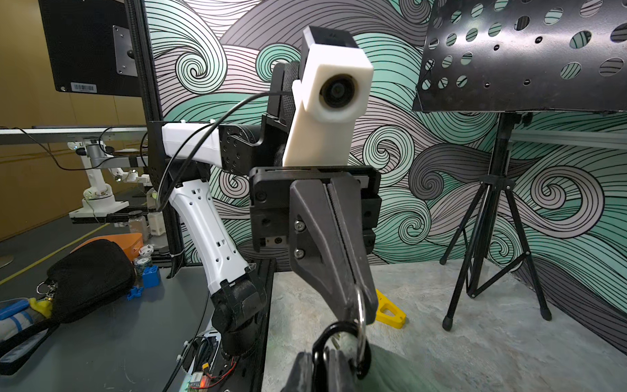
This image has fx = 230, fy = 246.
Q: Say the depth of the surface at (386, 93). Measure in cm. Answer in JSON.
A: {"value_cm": 65.4}
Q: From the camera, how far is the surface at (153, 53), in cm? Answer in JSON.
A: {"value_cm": 57.5}
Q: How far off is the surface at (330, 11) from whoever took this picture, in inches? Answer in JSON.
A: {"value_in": 23.0}
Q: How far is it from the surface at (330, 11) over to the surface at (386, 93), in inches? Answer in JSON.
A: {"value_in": 9.8}
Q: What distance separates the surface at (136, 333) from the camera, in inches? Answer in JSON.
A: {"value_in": 19.0}
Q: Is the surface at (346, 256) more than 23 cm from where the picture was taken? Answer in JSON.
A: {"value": false}
